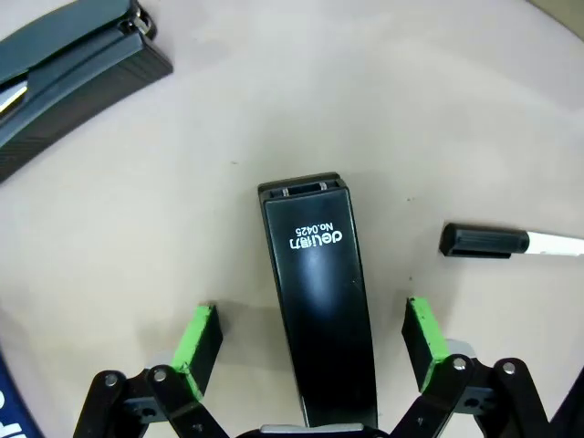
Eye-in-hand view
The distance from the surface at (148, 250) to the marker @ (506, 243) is 16.4 cm.
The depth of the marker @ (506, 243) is 13.5 cm.
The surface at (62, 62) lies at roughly 8.6 cm from the camera.
